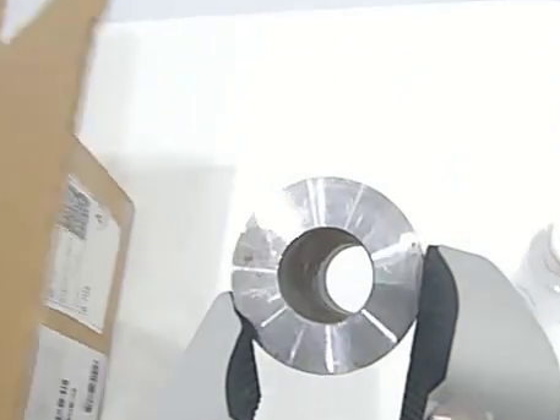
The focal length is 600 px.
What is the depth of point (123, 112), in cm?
44.8
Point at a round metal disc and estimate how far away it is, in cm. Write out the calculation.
Location: (288, 245)
Endpoints: (278, 193), (381, 358)
Size in pixels = √((381 - 278)² + (358 - 193)²) = 195 px
True size ≈ 3.8 cm
Distance from the camera = focal length · true size / size in pixels = 600 · 3.8 / 195 = 11.7 cm
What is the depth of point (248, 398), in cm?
10.8
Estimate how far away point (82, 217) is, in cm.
35.0
